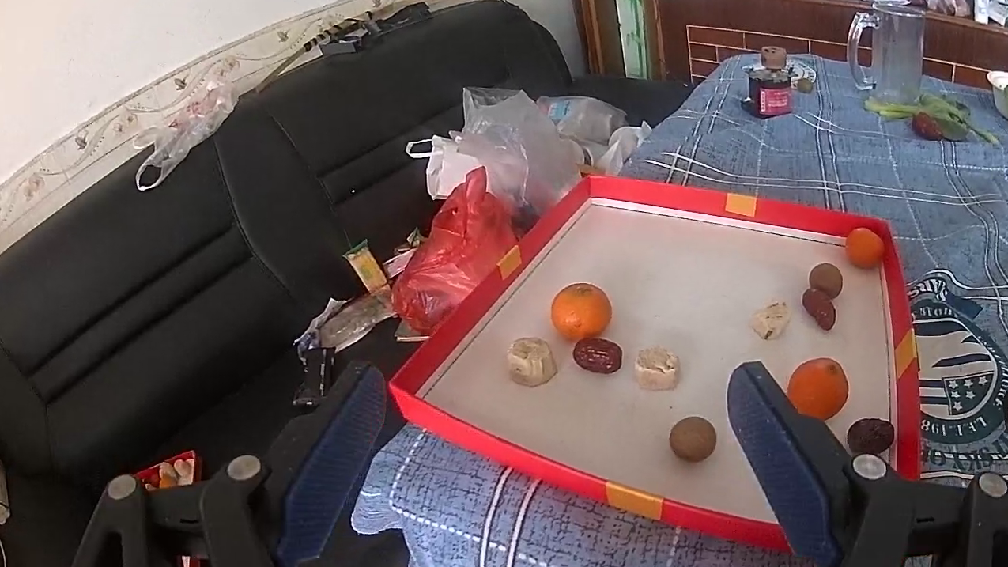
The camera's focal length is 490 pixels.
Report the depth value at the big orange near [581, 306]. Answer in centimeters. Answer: 26.8 cm
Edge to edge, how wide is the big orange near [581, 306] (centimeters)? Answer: 3.4 cm
